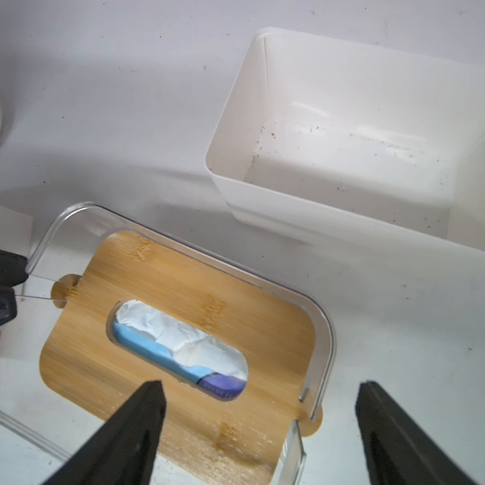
[INFO] remaining fingertip advance to the white tissue sheet at pixel (196,349): 7.1 centimeters
[INFO] sideways move to the white tissue sheet at pixel (196,349): 4.3 centimeters left
[INFO] approach-axis distance from the jaw tips to the slotted bamboo plate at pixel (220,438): 3.4 centimeters
[INFO] the slotted bamboo plate left or right of hand: left
